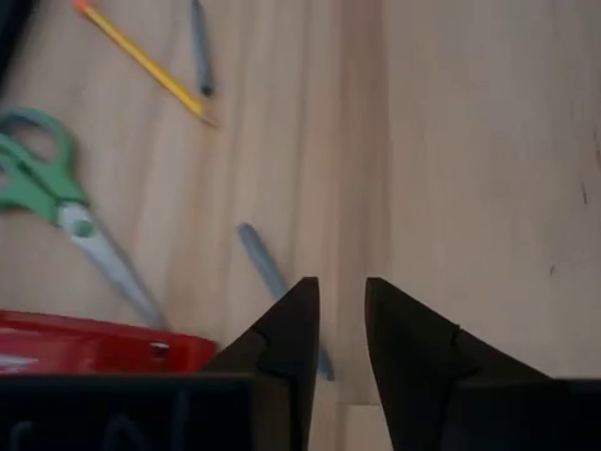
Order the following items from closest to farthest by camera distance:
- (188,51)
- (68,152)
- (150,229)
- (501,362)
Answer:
(501,362) < (150,229) < (68,152) < (188,51)

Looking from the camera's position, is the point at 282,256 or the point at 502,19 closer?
the point at 282,256

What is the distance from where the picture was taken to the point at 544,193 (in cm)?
19.4

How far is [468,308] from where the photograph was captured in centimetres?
18.1

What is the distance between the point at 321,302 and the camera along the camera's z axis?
19.5cm

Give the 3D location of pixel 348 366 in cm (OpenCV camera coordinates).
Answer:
(2.2, 6.3, 18.1)

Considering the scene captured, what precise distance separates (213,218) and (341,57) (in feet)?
0.416

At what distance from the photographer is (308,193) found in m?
0.219

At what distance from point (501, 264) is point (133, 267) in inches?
7.41

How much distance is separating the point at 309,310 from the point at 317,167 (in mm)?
148

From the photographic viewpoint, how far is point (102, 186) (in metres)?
0.248

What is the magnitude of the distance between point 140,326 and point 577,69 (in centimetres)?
27.0

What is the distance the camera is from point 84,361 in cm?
14.6

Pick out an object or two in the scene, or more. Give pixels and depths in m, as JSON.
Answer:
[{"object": "grey crayon", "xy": [272, 276], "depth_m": 0.199}]

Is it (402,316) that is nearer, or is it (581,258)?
(402,316)

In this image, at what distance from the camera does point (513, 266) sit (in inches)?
7.25

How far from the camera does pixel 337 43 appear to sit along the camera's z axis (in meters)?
0.255

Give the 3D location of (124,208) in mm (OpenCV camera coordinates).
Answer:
(-102, -10, 238)
